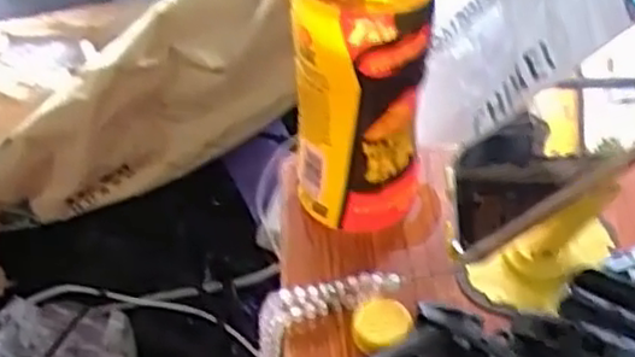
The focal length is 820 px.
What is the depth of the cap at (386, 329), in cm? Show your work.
Endpoints: (350, 325), (413, 325)
Physical size: about 3.2 cm
Size in pixels = 413 - 350 = 63 px
Depth = focal length * physical size / size in pixels = 820 * 3.2 / 63 = 41.7 cm
